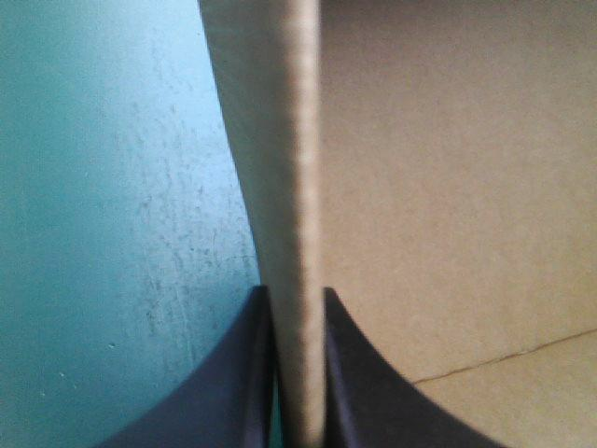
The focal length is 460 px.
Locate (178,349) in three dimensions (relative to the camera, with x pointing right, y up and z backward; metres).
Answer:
(-0.073, -0.094, -0.293)

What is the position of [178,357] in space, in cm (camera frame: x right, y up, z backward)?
(-7.3, -9.8, -29.1)

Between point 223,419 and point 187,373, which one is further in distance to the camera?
point 187,373

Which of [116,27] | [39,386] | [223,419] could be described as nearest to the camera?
[223,419]

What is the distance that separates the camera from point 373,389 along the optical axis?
0.07m

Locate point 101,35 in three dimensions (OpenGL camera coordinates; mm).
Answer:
(-156, 134, -375)

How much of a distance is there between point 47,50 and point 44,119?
62mm

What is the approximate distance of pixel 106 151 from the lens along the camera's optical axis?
336 mm

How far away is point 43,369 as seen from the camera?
0.27m

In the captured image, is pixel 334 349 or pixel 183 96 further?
pixel 183 96

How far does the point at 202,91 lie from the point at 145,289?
0.16 m

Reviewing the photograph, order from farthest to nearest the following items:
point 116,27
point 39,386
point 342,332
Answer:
point 116,27 > point 39,386 > point 342,332

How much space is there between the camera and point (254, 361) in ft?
0.27

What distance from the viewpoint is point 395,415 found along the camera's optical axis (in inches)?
2.58

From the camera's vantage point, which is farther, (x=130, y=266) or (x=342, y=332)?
(x=130, y=266)

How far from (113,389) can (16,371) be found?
0.182 ft

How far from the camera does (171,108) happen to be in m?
0.36

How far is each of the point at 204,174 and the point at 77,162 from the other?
0.287ft

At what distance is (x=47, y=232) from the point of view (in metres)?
0.30

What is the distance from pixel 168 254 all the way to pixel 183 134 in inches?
3.73

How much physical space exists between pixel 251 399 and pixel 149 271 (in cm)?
25.5

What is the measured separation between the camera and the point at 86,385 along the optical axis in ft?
0.90

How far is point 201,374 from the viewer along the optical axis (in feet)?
0.25
